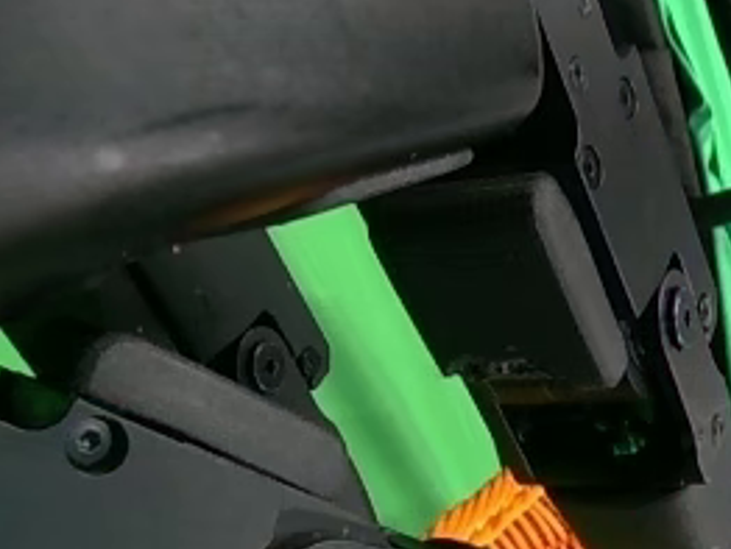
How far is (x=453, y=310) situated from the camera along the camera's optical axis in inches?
4.74

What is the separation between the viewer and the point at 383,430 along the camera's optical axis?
1.537 feet

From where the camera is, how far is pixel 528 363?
0.397 ft

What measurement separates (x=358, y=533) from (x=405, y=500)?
376 mm

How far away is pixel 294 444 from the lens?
9.8 cm

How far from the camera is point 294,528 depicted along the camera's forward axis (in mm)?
95

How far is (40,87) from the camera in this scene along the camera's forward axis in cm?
5.9

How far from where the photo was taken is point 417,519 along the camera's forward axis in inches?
18.53

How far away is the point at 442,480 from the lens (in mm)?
502

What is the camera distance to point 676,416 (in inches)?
5.07

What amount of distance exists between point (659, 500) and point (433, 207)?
50 mm

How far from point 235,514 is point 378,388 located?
384 millimetres

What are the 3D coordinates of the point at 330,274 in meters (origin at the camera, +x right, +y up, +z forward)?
(-0.013, -0.001, 0.470)

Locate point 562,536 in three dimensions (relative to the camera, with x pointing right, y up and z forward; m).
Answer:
(0.073, -0.099, 0.403)

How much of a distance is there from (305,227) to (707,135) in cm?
45.7

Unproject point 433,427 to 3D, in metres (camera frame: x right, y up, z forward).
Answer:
(0.032, -0.071, 0.508)
